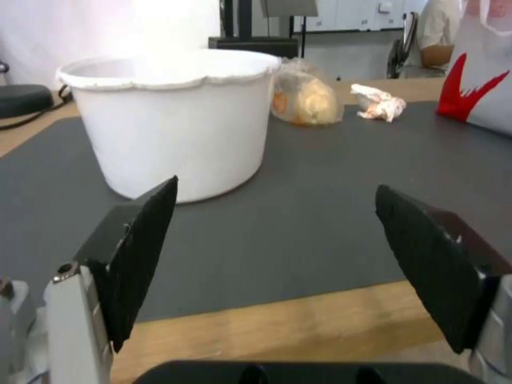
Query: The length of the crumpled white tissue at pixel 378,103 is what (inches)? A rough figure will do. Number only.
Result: 3
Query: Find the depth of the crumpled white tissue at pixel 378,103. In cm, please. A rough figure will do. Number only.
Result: 48
